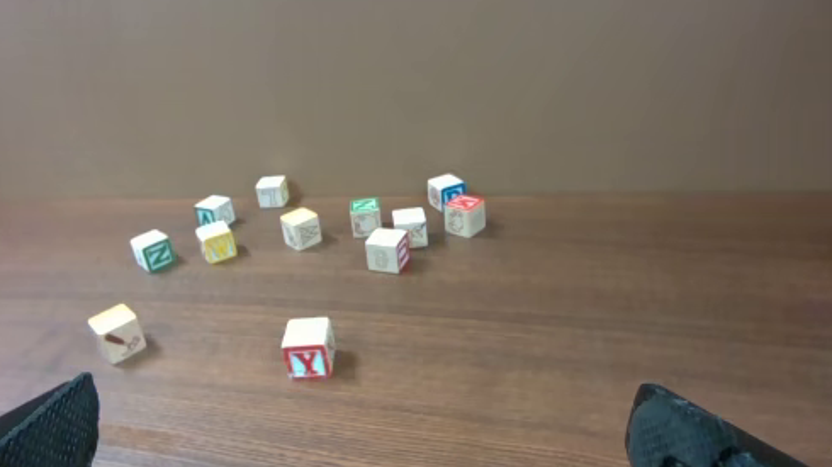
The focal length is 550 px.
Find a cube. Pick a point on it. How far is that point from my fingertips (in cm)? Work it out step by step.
Where the fingertips would meet: pixel (362, 409), depth ≈ 9.5 cm
Cube: pixel (309, 337), depth ≈ 38.0 cm
Forward = object depth - fingertip depth = 38.0 - 9.5 = 28.5 cm
Right of the fingertips ≈ -3.7 cm
Down from the fingertips ≈ 5.5 cm
Straight-line distance = √(forward² + right² + down²) = √(28.5² + (-3.7)² + 5.5²) = 29.3 cm
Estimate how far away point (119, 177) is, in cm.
75.7
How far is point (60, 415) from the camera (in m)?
0.083
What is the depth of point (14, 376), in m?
0.431
